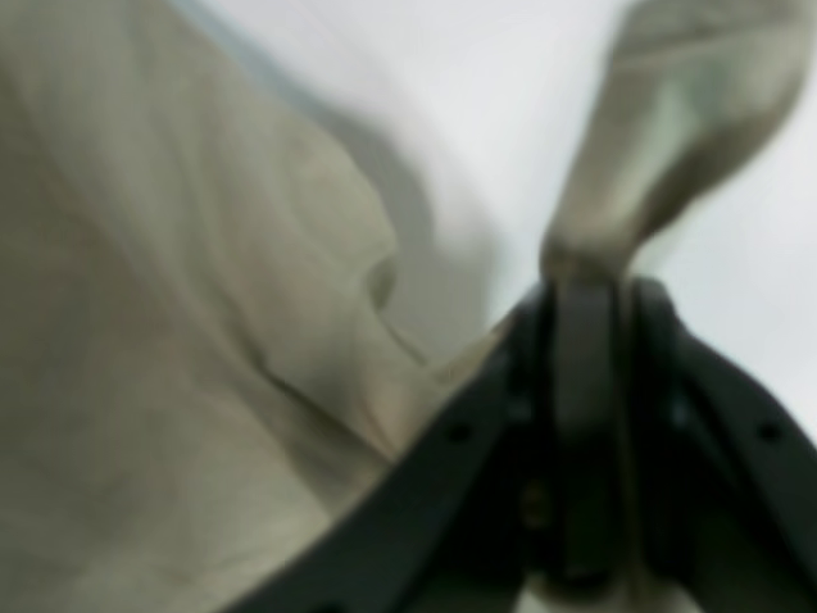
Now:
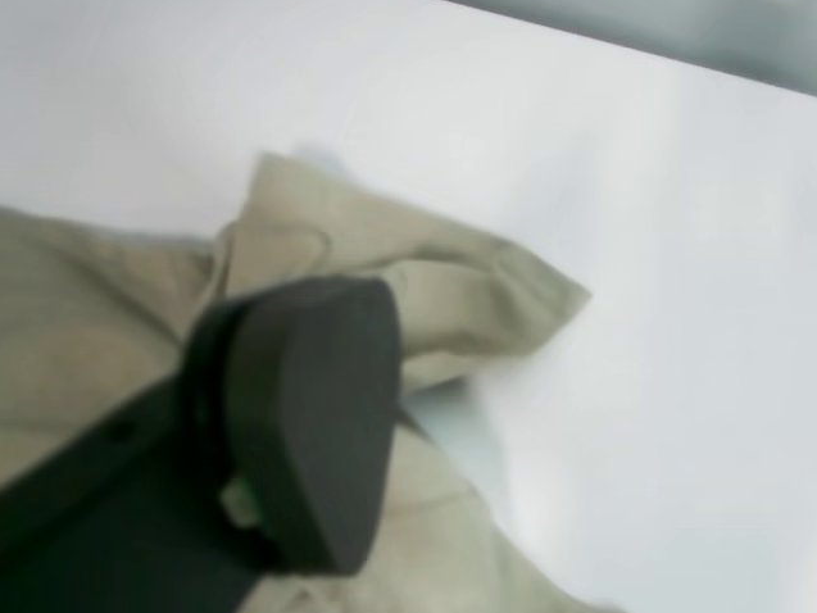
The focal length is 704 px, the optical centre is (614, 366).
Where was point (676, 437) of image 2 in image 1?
out of view
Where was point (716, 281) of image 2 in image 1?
out of view
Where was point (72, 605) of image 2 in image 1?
on the gripper
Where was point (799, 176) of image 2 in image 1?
out of view
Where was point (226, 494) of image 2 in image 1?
on the gripper
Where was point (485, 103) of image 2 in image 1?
out of view
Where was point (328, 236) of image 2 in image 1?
out of view
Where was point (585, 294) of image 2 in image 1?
out of view
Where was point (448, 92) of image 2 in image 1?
out of view
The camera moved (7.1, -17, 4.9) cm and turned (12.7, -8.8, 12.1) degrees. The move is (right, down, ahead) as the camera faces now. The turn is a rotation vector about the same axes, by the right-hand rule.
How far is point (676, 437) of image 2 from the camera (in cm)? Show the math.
Match in image 1: out of view, so can't triangulate
Estimated depth ~ 26.4 cm
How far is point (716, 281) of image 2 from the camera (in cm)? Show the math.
Match in image 1: out of view, so can't triangulate
Estimated depth ~ 29.0 cm
